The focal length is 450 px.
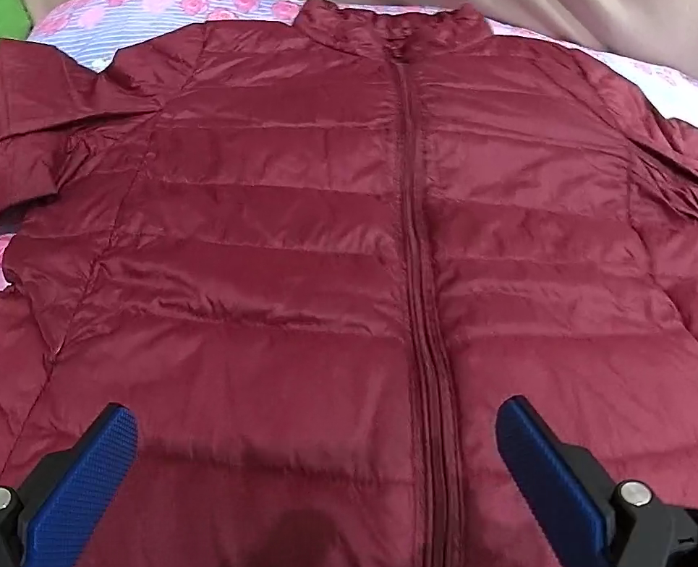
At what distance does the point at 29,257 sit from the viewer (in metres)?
0.217

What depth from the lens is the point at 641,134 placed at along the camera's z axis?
0.852 feet

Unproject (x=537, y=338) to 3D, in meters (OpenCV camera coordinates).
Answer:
(0.081, 0.023, 0.177)

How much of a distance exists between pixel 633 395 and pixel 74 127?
380mm

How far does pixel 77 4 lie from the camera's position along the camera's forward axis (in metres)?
0.361

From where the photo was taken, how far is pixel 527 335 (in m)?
0.179

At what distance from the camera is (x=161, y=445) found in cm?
15.8

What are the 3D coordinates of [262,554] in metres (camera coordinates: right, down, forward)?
(-0.029, 0.096, 0.132)

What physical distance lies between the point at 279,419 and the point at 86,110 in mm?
280

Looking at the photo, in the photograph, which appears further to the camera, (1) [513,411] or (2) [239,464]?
(2) [239,464]

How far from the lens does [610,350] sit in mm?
167

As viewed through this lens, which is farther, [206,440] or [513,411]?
[206,440]

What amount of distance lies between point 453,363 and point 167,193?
0.189 meters

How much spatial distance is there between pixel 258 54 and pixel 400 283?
24.7cm

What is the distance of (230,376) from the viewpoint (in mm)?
178

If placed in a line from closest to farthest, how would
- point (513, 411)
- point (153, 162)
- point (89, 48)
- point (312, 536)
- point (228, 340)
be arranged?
point (513, 411), point (312, 536), point (228, 340), point (153, 162), point (89, 48)

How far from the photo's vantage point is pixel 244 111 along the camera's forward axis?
0.935ft

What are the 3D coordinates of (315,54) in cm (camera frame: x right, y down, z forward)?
(-2.4, -18.5, 32.4)

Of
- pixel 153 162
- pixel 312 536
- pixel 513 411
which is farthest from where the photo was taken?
pixel 153 162

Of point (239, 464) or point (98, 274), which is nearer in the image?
point (239, 464)

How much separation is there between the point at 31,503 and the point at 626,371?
20.3 centimetres

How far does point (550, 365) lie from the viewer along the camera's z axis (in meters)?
0.167

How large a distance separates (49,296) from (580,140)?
1.094ft
